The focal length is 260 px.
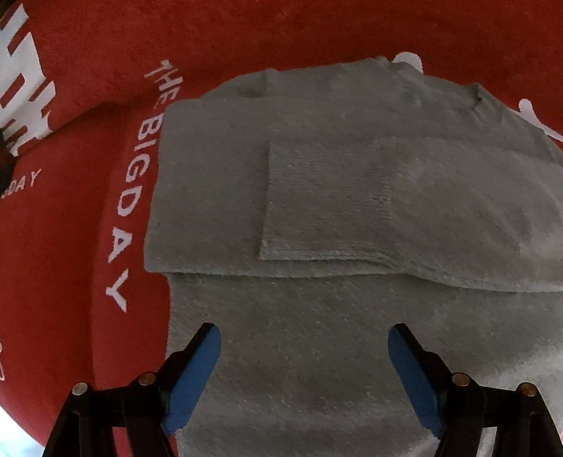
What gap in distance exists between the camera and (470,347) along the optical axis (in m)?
0.127

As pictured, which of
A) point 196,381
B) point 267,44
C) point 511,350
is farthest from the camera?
point 267,44

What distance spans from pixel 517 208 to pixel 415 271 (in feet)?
0.384

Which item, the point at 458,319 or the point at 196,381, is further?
the point at 458,319

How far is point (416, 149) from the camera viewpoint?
165mm

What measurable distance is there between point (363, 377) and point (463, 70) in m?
0.329

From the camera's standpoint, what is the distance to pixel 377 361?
0.438ft

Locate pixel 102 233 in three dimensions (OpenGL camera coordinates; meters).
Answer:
(-0.175, 0.000, -0.209)

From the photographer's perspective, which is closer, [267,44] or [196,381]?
[196,381]

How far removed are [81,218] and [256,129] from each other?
206 millimetres

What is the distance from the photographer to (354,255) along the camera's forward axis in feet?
0.469

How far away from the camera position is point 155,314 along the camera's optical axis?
0.170m

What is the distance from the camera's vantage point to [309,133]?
0.179m

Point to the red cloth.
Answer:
(71, 243)

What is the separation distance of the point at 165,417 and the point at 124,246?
17.5 cm

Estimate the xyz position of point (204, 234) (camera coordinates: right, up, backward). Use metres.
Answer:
(-0.048, -0.003, -0.158)

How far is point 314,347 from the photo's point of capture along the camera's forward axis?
0.140 metres

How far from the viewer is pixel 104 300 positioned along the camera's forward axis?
0.605 ft
